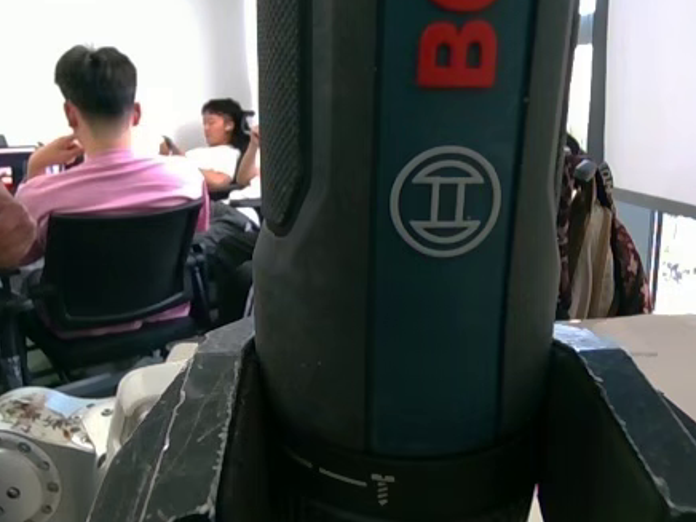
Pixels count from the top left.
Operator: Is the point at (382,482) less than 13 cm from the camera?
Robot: yes
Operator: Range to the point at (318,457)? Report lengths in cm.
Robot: 7.5
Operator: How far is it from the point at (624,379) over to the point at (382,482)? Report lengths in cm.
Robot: 3.0
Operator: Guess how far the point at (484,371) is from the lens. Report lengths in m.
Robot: 0.070
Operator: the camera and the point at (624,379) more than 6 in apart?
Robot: no
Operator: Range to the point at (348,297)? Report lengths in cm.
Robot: 6.7
